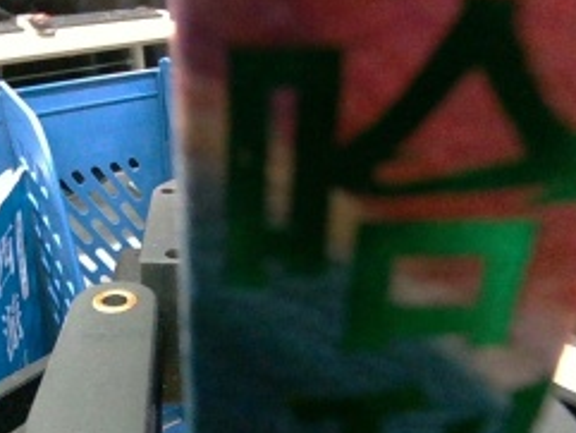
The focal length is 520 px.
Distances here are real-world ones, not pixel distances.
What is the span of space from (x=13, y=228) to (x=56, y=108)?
0.070 m

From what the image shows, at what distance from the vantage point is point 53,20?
5.337ft

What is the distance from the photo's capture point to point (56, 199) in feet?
0.566

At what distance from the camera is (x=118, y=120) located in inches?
10.53

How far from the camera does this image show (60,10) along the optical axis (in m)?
1.779

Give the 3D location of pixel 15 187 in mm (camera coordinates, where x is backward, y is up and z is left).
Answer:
(-207, 12, 116)

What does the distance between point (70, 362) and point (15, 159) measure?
0.208 meters

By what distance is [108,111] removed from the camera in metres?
0.262

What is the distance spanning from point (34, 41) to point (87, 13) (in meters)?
0.470

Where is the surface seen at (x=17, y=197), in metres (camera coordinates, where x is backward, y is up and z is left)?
(-0.210, 0.009, 0.117)

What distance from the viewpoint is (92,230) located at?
281 mm

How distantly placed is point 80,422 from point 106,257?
0.253m

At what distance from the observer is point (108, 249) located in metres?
0.292

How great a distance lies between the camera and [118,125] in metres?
0.268

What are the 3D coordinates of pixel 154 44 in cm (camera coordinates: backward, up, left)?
(-172.2, 58.1, 45.3)

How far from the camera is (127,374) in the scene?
62mm
